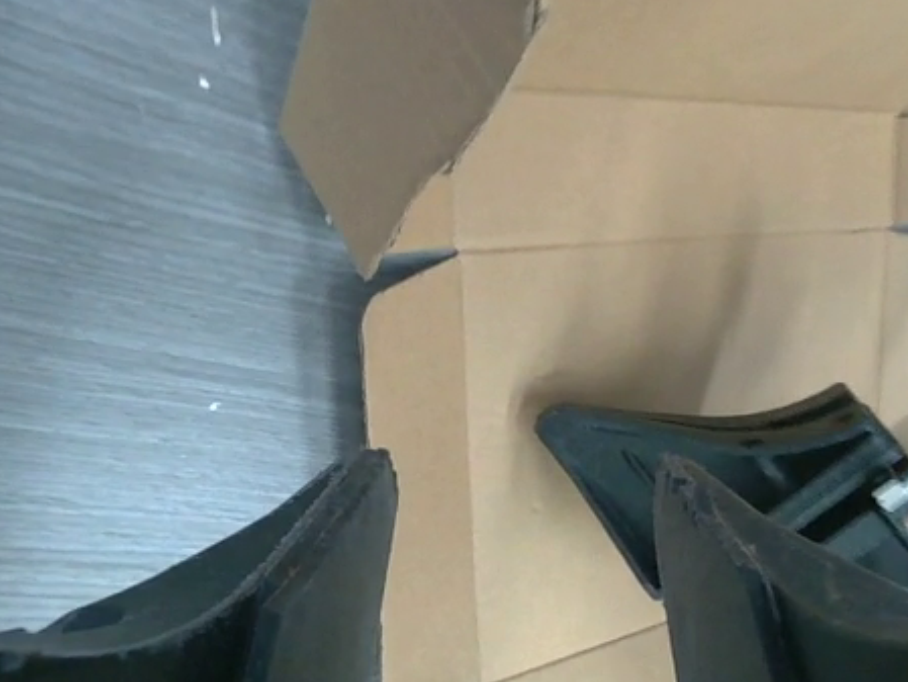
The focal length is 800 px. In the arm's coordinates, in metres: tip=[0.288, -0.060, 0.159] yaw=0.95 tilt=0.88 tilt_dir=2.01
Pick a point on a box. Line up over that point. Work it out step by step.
Box: at (666, 104)
Where the gripper would land: (307, 371)
Offset right in the picture ≈ 0.154 m
Offset up in the picture ≈ 0.103 m
Picture right, in the arm's axes = (cos(yaw), sin(yaw)) = (cos(0.95), sin(0.95)) = (0.582, 0.813)
Picture up, in the arm's axes = (-sin(yaw), cos(yaw)) = (-0.813, 0.582)
Move = offset right × picture right + offset up × picture up = 0.154 × (0.582, 0.813) + 0.103 × (-0.813, 0.582) = (0.006, 0.185) m
Target = tip + move = (0.288, -0.060) + (0.006, 0.185) = (0.294, 0.125) m
Length of the move = √(0.006² + 0.185²) = 0.185 m
Lined up before moving (within 0.02 m)? 0.185 ≥ 0.02, so no
